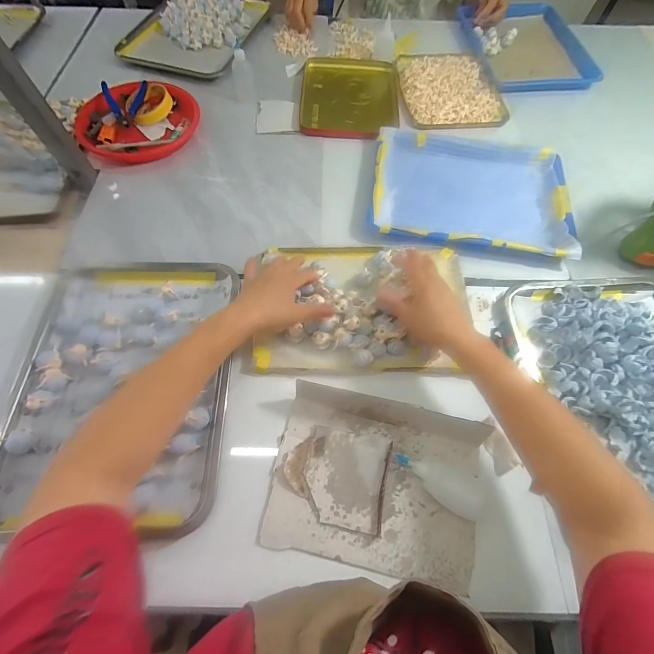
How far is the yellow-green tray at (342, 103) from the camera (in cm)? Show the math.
Endpoints: (300, 98), (398, 98)
True size: about 21.1 cm
Apparent size = 398 - 300 = 98 px
Focal length: about 340 px
Depth = focal length * true size / apparent size = 340 * 21.1 / 98 = 73.2 cm
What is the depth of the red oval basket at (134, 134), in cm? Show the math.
Endpoints: (73, 124), (200, 119)
True size: about 23.9 cm
Apparent size = sqrt((200 - 73)^2 + (124 - 119)^2) = 127 px
Depth = focal length * true size / apparent size = 340 * 23.9 / 127 = 64.0 cm
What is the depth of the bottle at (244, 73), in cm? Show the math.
Endpoints: (238, 46), (247, 102)
True size: about 11.3 cm
Apparent size = sqrt((247 - 238)^2 + (102 - 46)^2) = 57 px
Depth = focal length * true size / apparent size = 340 * 11.3 / 57 = 67.4 cm
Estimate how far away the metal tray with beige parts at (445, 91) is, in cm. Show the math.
Endpoints: (399, 91), (499, 92)
True size: about 21.8 cm
Apparent size = sqrt((499 - 399)^2 + (92 - 91)^2) = 100 px
Depth = focal length * true size / apparent size = 340 * 21.8 / 100 = 74.1 cm
